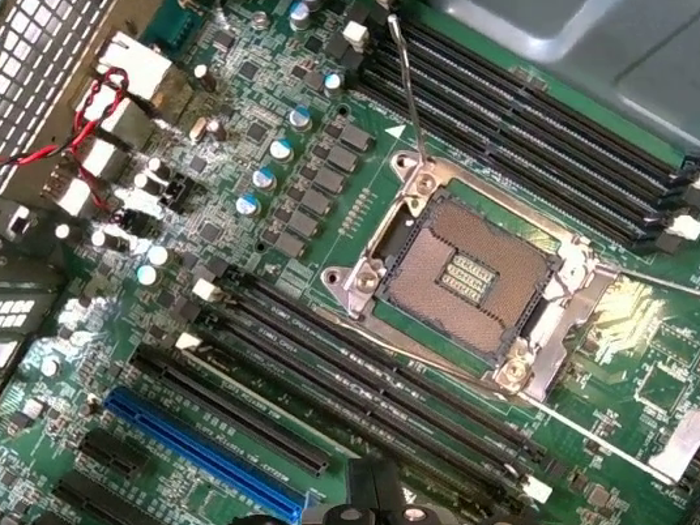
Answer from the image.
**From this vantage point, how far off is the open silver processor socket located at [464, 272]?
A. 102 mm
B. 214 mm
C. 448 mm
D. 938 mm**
B

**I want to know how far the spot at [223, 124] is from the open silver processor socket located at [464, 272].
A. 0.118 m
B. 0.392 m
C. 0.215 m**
A

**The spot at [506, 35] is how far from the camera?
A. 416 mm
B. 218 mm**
B

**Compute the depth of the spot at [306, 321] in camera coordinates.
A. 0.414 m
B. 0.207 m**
B

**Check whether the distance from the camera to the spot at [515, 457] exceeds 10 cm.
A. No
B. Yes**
B

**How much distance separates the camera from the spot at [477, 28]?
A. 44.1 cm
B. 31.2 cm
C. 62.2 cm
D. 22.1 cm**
D

